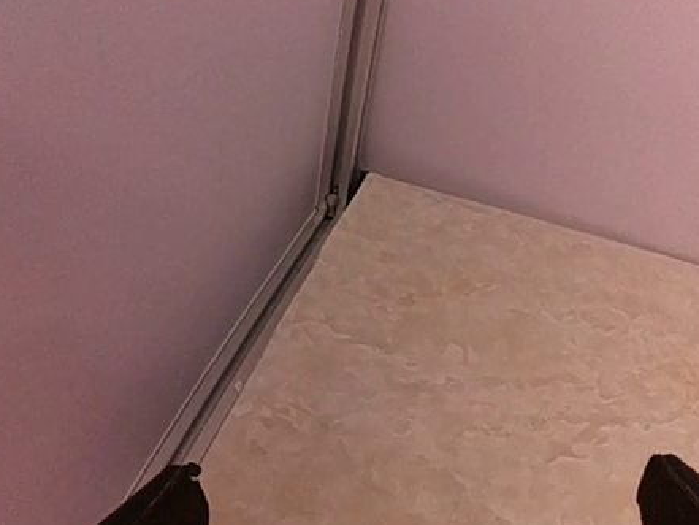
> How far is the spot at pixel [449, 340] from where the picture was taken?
The range from the camera to the spot at pixel [449, 340] is 37.7 centimetres.
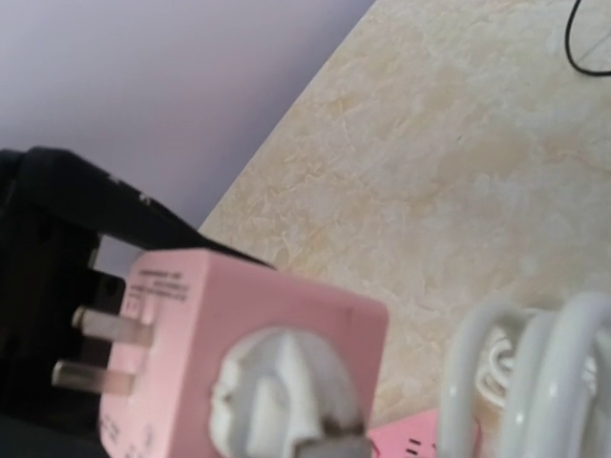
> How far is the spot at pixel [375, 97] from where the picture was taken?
The range from the camera to the spot at pixel [375, 97] is 50.7 centimetres.
